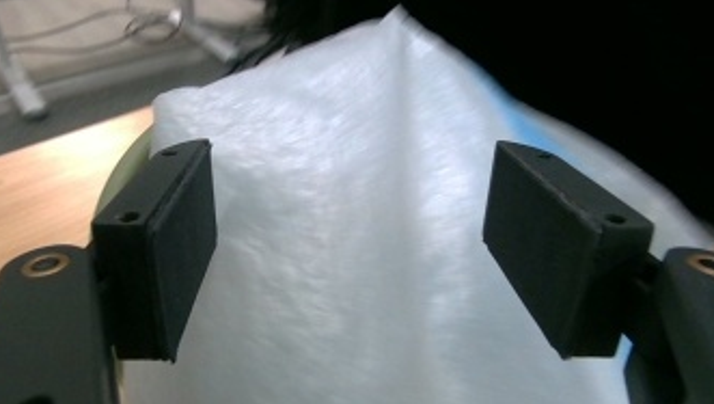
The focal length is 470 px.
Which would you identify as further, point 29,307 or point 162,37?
point 162,37

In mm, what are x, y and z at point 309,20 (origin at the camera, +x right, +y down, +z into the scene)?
(-199, -756, 1920)

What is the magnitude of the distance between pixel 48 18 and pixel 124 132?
6.420 ft

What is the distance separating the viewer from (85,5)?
2.06m

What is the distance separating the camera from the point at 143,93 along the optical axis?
1.63 m

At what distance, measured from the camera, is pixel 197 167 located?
0.09 meters

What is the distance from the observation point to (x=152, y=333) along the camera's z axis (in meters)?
0.07

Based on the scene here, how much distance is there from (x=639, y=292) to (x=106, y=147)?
50.6 centimetres

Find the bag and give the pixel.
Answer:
[352, 178]

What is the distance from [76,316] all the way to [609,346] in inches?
3.40

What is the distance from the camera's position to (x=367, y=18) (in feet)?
5.58

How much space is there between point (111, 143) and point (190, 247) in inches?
18.16

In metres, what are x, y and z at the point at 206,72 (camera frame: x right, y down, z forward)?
(-0.598, -0.512, 1.799)

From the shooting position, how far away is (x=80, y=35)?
186.6 centimetres

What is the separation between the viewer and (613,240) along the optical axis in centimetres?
8.3

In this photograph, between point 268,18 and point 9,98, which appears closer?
point 9,98

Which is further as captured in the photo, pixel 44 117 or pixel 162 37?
pixel 162 37

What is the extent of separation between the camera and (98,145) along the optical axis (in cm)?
47.4
